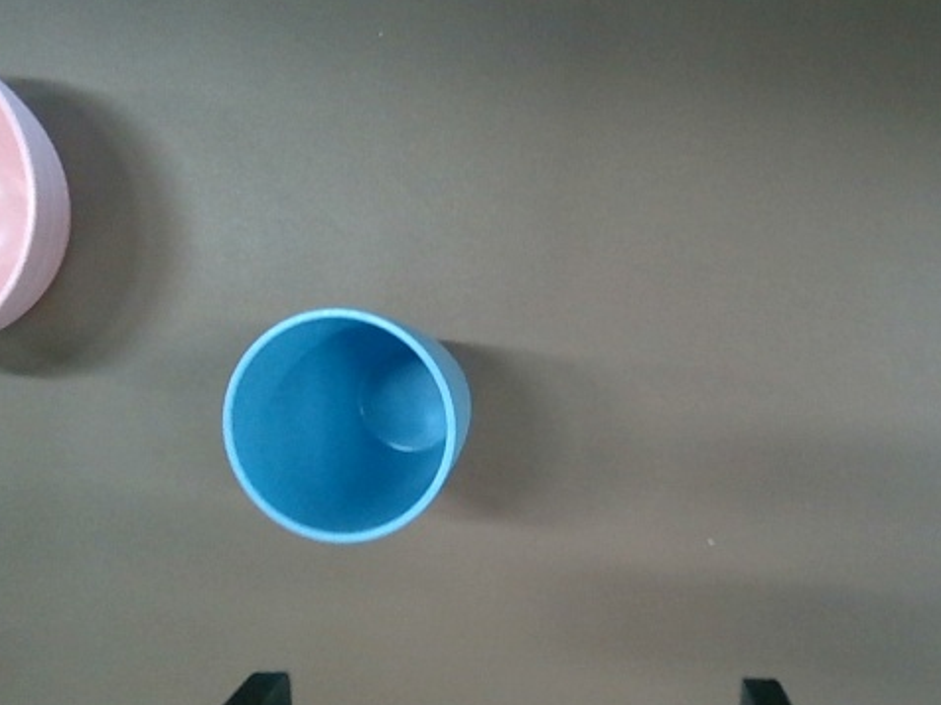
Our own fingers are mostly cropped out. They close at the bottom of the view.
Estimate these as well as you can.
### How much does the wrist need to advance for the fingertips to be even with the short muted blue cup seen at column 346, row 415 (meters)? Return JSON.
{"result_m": 0.187}

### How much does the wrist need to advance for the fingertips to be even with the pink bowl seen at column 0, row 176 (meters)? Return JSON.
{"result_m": 0.192}

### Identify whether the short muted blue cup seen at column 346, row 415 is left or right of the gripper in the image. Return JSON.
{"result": "left"}

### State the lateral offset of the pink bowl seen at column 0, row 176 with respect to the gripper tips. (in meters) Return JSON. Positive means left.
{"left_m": 0.241}

